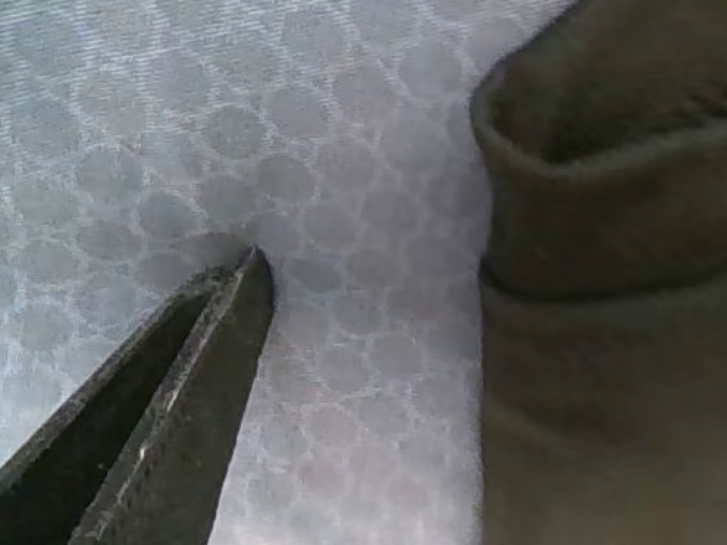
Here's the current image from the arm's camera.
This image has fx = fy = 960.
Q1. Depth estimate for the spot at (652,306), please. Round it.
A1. Estimated at 12 cm.

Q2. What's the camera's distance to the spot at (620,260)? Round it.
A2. 12 cm or so.

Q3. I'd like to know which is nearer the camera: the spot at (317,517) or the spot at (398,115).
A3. The spot at (398,115).

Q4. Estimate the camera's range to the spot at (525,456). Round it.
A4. Depth: 13 cm.

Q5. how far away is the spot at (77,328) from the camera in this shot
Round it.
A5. The spot at (77,328) sits about 13 cm away.

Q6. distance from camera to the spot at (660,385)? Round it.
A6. I'd say 12 cm.

